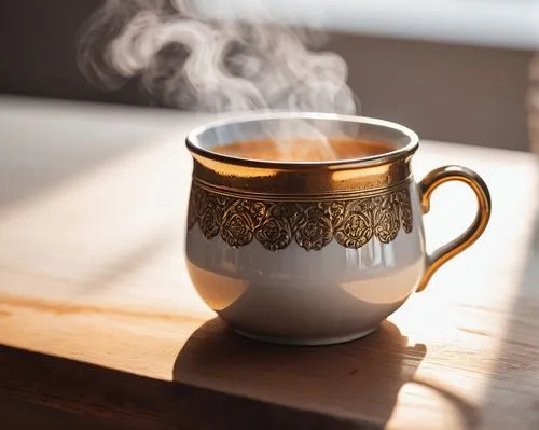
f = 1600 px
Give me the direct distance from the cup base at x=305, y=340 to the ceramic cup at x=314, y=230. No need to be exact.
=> 4 cm
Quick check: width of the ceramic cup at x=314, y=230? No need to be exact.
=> 11 cm
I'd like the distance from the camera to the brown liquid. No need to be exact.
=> 64 cm
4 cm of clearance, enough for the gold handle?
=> yes
